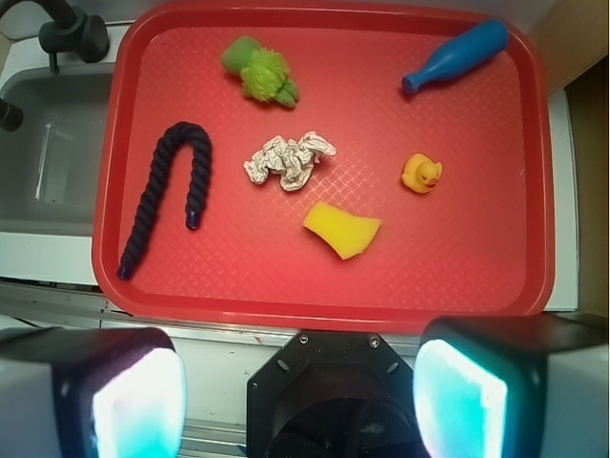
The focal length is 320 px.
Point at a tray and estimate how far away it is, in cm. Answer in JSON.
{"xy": [324, 307], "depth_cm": 28.0}
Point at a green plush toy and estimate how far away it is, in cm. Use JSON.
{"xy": [260, 71], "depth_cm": 28.3}
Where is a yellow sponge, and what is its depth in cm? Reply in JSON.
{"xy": [343, 230], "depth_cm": 27.0}
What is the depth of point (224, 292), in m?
0.287
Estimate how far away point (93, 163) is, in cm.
31.6
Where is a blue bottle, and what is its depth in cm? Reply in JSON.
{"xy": [456, 57], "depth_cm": 27.5}
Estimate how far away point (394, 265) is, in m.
0.284
